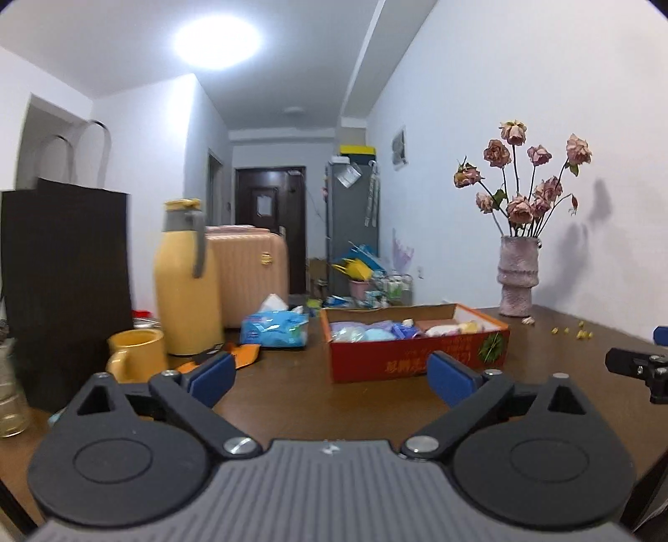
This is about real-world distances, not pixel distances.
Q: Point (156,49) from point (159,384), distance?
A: About 3.15 m.
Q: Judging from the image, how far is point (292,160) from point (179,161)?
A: I'd say 2.51 m.
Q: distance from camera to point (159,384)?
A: 0.08 m, roughly.
